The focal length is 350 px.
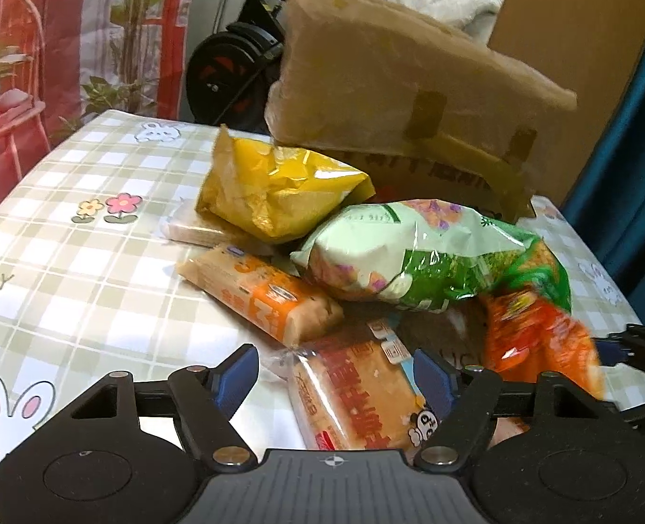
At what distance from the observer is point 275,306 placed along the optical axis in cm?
25.1

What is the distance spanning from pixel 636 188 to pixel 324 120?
0.701 metres

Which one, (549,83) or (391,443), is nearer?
(391,443)

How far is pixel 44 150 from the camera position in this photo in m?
0.691

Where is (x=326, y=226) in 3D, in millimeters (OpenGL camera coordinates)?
(3, 24, -237)

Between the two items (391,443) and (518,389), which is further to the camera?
(391,443)

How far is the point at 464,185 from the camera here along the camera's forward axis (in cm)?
35.4

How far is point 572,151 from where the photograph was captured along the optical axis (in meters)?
0.629

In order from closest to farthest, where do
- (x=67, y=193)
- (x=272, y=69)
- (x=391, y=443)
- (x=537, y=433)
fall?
(x=537, y=433)
(x=391, y=443)
(x=67, y=193)
(x=272, y=69)

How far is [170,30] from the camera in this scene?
0.859 m

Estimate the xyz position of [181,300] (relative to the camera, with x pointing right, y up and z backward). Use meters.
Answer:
(-0.119, -0.032, -0.282)

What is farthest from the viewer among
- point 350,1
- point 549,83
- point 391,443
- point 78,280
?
point 549,83

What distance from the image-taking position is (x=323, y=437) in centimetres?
18.9

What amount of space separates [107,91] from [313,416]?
1035 mm

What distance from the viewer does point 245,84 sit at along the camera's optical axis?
1.208m

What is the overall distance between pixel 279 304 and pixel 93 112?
37.16 inches

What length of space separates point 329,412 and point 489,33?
0.986 meters

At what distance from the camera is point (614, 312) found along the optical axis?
0.413m

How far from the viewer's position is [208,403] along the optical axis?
3.07 inches

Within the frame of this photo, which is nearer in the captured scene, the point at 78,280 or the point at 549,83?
the point at 78,280

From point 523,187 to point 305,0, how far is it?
0.305m

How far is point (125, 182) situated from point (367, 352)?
34.7 centimetres

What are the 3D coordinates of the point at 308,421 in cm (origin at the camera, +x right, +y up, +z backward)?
(-0.9, -9.7, -20.1)
